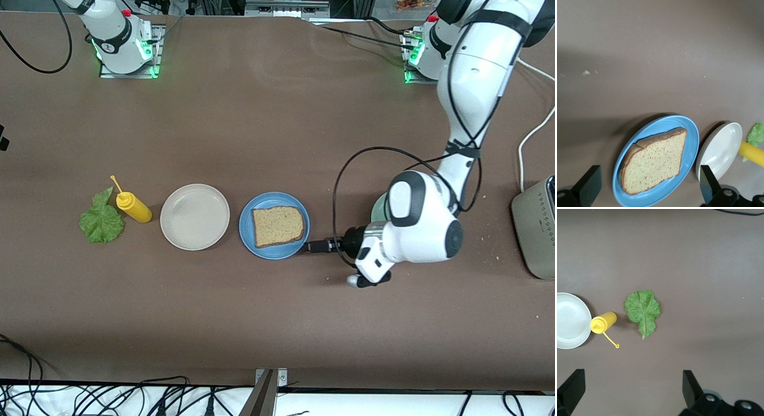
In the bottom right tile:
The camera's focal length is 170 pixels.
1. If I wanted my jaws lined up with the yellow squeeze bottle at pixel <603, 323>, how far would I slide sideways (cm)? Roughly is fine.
Looks like 10 cm left.
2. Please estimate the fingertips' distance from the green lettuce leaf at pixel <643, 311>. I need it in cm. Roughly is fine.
Estimated at 41 cm.
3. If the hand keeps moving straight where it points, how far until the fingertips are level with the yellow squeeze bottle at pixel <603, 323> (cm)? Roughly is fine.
The yellow squeeze bottle at pixel <603, 323>: 29 cm.
